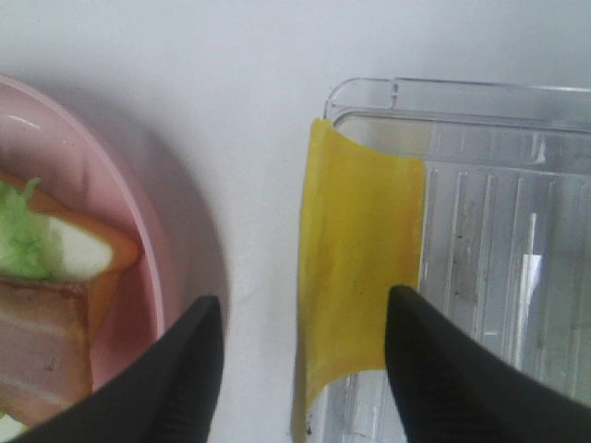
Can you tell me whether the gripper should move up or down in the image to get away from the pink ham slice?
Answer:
Up.
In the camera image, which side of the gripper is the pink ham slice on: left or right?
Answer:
Left.
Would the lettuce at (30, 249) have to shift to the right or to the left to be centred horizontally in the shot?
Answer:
Right.
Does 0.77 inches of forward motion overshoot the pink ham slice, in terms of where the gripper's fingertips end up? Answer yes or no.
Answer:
No.
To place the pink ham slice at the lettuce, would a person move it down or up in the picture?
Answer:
Up.
